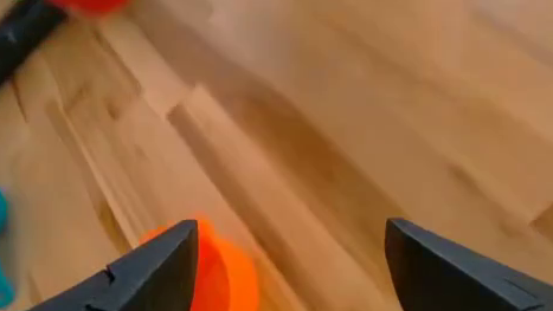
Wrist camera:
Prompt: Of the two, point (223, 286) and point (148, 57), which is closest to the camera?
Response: Point (223, 286)

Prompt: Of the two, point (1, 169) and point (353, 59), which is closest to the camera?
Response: Point (353, 59)

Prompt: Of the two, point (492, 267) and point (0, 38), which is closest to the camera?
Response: Point (492, 267)

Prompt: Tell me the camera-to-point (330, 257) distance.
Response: 251 mm

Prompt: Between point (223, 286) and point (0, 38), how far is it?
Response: 398 mm

